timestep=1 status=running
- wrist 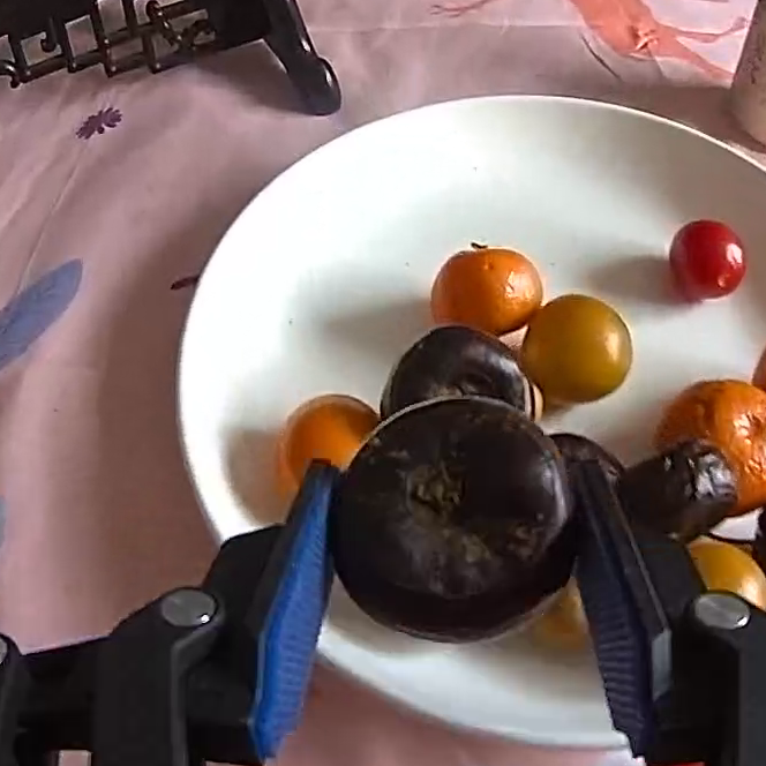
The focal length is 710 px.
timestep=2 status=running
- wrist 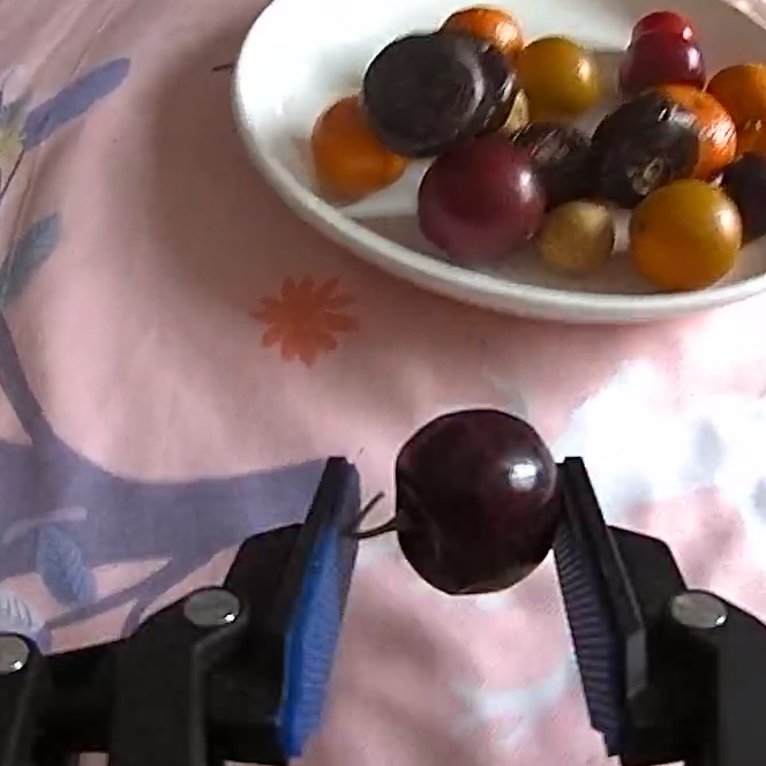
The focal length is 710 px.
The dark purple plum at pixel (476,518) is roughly 0.025 metres across.
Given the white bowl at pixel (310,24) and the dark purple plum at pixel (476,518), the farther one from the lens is the white bowl.
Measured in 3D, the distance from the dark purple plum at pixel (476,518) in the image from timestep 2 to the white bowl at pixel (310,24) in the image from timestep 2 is 0.261 metres.
